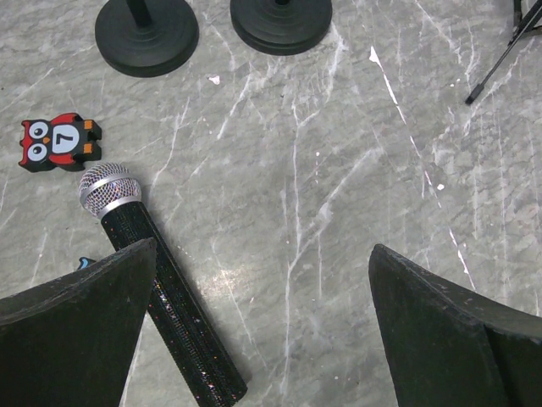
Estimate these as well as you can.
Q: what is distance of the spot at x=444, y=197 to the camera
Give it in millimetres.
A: 362 millimetres
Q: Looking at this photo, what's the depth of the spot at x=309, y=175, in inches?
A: 14.4 inches
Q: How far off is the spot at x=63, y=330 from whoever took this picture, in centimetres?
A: 8.5 centimetres
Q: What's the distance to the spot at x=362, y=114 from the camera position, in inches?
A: 15.2 inches
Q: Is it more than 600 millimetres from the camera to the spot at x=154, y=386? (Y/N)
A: N
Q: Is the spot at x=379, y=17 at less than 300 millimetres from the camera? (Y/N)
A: N
